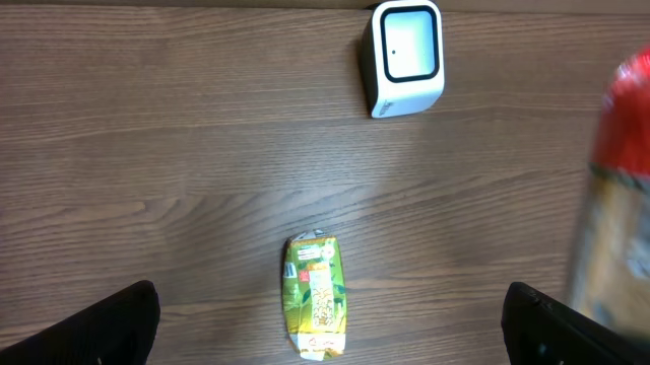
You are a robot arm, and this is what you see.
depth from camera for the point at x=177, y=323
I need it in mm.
Roughly 376 millimetres from the viewpoint.

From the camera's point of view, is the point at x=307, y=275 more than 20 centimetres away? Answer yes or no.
Yes.

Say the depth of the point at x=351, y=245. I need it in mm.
Roughly 423 millimetres from the viewpoint.

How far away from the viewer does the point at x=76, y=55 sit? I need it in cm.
Maybe 39.9 centimetres.

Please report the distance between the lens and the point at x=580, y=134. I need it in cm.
Looks like 50.8 centimetres.

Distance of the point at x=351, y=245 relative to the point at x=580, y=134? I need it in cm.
approx 40.4 centimetres

